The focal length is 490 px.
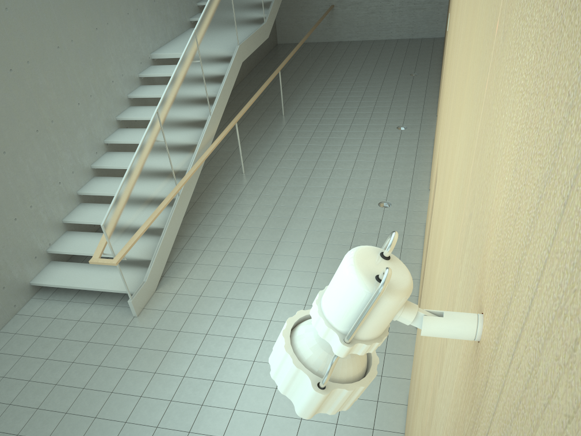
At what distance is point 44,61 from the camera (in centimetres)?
671

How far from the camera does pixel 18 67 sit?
6.29 metres

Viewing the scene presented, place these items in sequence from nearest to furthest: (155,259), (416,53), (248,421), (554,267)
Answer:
(554,267) → (248,421) → (155,259) → (416,53)

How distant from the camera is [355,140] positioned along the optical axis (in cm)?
958

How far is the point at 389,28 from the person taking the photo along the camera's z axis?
15.4 metres

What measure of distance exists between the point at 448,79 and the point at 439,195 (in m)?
1.32

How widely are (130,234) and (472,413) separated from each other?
18.0 feet

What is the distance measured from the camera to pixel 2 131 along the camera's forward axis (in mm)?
5957

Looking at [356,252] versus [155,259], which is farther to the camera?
[155,259]

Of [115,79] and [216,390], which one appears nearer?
[216,390]

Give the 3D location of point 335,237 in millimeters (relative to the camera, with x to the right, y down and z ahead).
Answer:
(597, 260, 6754)

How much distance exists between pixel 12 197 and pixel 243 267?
2776mm

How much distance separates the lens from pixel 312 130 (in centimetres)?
1019

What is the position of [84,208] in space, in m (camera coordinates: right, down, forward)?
(-2.83, -0.11, 7.03)

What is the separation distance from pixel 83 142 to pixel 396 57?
9.10 meters

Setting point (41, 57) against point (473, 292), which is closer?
point (473, 292)

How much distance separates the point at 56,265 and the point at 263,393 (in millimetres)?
3564

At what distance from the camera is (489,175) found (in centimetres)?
57

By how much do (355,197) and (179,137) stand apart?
264 cm

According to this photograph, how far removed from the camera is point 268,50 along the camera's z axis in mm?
15506

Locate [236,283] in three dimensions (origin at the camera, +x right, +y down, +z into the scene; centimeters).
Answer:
(-66, 78, 602)

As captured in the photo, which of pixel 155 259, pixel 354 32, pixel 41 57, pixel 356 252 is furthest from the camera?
pixel 354 32

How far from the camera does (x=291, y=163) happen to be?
8.96 metres
